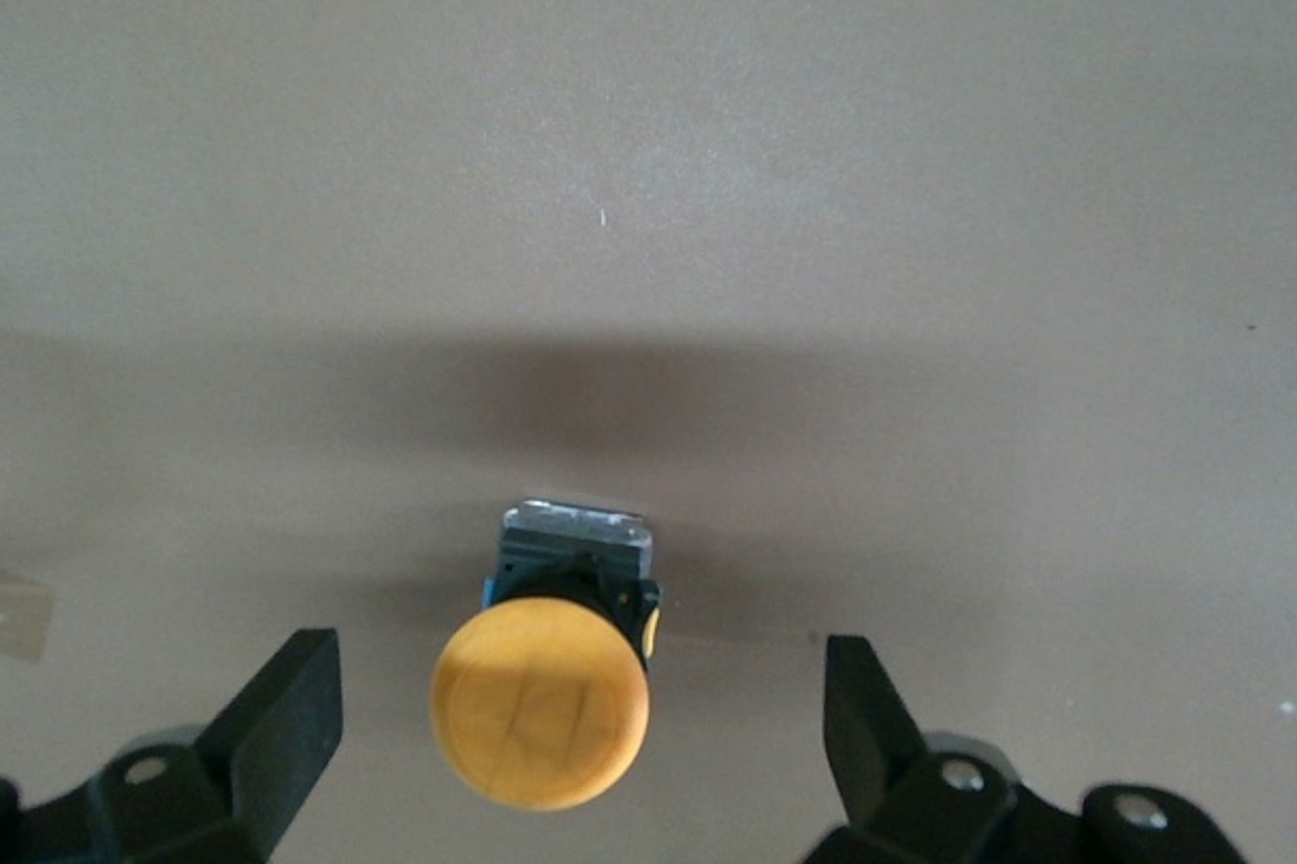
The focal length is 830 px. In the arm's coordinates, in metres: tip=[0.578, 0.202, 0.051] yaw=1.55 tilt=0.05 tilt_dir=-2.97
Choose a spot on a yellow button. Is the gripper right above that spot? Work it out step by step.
Yellow button: at (540, 705)
Where the gripper would land: (590, 655)
Offset right in the picture ≈ -0.008 m
Offset up in the picture ≈ 0.001 m
Picture right, in the arm's axes = (cos(yaw), sin(yaw)) = (cos(1.55), sin(1.55)) = (0.021, 1.000)
Picture up, in the arm's axes = (-sin(yaw), cos(yaw)) = (-1.000, 0.021)
Move = offset right × picture right + offset up × picture up = -0.008 × (0.021, 1.000) + 0.001 × (-1.000, 0.021) = (-0.001, -0.008) m
New position = tip + move = (0.578, 0.202) + (-0.001, -0.008) = (0.577, 0.194) m
Distance to move = √((-0.001)² + (-0.008)²) = 0.008 m
Lined up (within 0.02 m)? 0.008 < 0.02, so yes
